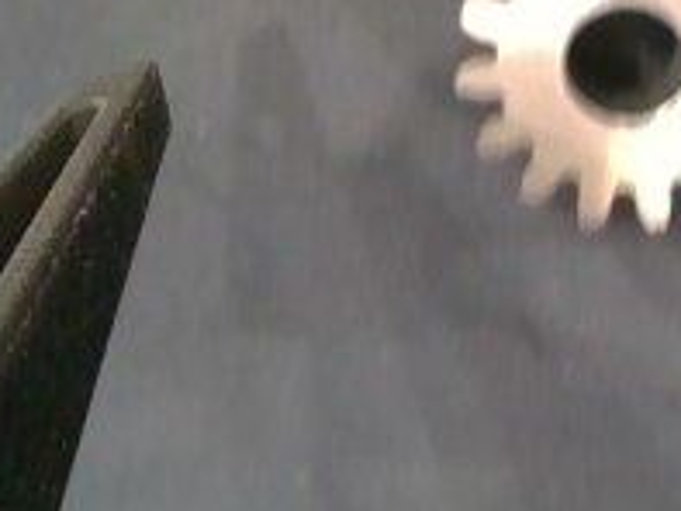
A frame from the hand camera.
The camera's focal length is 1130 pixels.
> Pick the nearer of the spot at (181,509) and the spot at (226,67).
Going with the spot at (226,67).
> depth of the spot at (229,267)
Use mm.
It's about 180 millimeters away.
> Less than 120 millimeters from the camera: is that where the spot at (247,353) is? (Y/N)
N
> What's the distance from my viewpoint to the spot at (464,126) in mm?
Its depth is about 163 millimeters.
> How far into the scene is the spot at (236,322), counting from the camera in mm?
Depth: 184 millimeters.
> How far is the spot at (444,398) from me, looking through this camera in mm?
The depth is 181 millimeters.
